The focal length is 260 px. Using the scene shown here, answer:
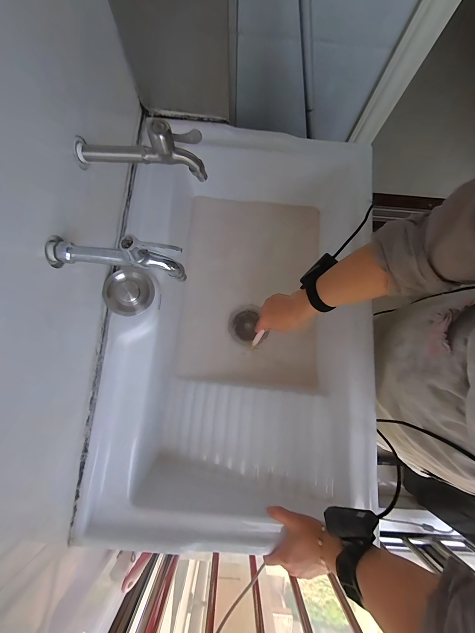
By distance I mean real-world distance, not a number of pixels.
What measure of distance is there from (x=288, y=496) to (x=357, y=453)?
0.520 ft

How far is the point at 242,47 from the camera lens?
64.0cm

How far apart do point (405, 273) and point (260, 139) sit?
0.477 metres

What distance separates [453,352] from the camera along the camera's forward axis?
0.344 metres

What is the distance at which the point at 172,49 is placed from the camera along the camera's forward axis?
30.29 inches

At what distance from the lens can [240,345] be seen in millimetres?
659

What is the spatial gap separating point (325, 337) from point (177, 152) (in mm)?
469

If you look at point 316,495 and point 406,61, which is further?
point 406,61

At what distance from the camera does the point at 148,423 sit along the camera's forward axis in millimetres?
546

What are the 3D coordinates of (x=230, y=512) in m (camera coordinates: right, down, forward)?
(-0.012, 0.347, 0.457)

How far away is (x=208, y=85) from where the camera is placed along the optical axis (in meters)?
0.866

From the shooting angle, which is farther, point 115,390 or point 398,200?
point 398,200

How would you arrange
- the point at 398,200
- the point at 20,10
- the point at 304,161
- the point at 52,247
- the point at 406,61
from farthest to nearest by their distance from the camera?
the point at 398,200
the point at 406,61
the point at 304,161
the point at 20,10
the point at 52,247

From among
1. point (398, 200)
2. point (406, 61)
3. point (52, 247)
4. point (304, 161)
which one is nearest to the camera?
point (52, 247)

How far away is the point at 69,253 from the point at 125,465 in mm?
390

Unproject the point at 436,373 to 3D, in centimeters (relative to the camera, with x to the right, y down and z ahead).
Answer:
(26.8, 7.7, 34.6)

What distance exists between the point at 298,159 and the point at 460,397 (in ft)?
1.793

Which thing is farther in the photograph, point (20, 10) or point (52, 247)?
point (20, 10)

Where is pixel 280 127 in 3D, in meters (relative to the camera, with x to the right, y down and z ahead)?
(0.140, -0.610, 0.832)

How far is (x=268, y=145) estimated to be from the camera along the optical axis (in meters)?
0.583

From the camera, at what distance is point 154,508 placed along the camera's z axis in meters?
0.444

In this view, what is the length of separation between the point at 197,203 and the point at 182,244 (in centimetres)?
11.9

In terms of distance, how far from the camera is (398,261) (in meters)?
0.288
